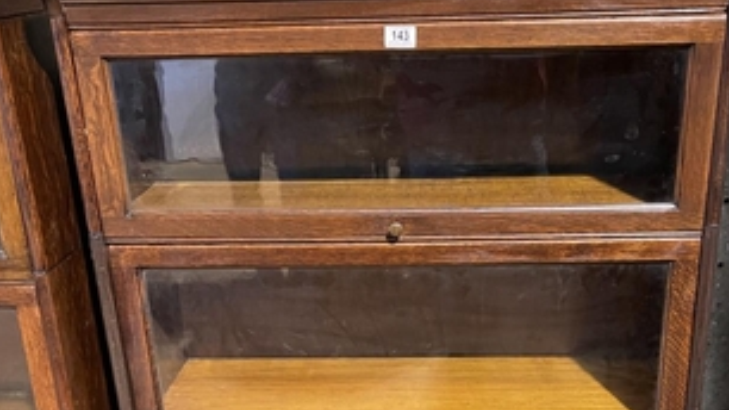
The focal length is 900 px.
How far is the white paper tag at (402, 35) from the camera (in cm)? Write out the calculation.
Opposite edges: (382, 37), (417, 37)
Real size ≈ 3.9 cm
Size in pixels = 417 - 382 = 35 px
Distance from the camera = focal length · real size / size in pixels = 900 · 3.9 / 35 = 100.3 cm
